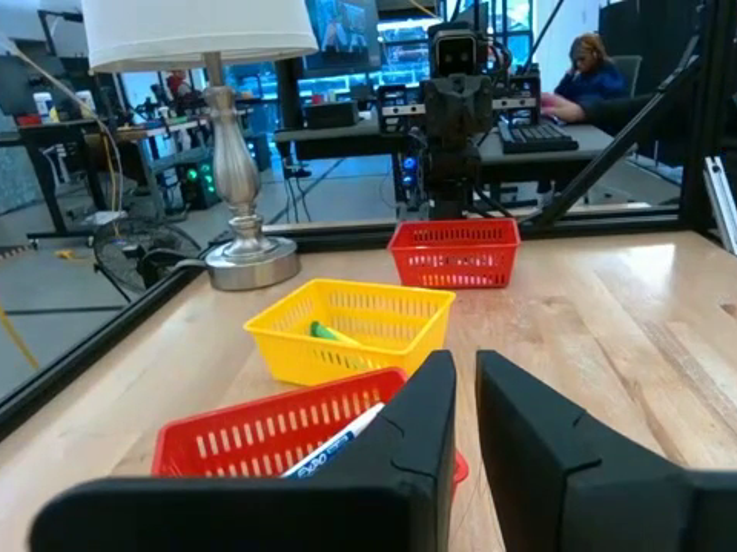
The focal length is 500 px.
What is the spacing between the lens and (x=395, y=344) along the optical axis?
19.02 inches

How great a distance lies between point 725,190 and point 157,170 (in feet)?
12.69

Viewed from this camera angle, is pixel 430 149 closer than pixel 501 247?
No

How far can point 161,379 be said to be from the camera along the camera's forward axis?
48.1 cm

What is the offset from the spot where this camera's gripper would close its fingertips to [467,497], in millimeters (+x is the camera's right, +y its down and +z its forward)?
(42, 118, 195)

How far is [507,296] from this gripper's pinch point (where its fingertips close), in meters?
0.48

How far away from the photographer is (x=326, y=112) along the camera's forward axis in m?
1.15

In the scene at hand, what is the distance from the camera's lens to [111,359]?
0.53m

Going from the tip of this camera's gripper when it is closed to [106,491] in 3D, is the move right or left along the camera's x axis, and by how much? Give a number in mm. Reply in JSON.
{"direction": "left", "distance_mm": 38}

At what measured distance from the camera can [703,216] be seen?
67.8cm

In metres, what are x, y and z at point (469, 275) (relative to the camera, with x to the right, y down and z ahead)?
(0.122, -0.001, 0.592)

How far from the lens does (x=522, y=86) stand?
0.56m

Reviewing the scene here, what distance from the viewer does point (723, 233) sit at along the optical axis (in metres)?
0.62

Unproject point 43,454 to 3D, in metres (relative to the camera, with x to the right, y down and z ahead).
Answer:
(-0.246, 0.136, 0.396)

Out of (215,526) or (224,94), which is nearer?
(215,526)

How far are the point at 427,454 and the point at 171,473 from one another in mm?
279

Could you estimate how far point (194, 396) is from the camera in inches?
17.54

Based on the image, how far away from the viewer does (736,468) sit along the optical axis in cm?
29.0

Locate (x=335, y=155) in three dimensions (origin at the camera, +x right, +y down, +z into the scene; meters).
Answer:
(-0.074, -0.277, 1.158)

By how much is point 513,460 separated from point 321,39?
1.26 metres

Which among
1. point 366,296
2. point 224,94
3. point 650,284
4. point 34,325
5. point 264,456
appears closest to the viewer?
point 264,456

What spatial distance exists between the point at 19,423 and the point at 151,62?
1.228 feet

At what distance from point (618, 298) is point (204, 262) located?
0.53 meters

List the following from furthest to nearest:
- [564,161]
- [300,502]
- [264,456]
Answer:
[564,161], [264,456], [300,502]

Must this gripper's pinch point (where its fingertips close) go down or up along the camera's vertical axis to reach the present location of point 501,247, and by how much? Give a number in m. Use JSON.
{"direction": "up", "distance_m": 0.053}

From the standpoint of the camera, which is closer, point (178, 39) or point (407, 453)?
point (407, 453)

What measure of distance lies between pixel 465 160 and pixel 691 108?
321 mm
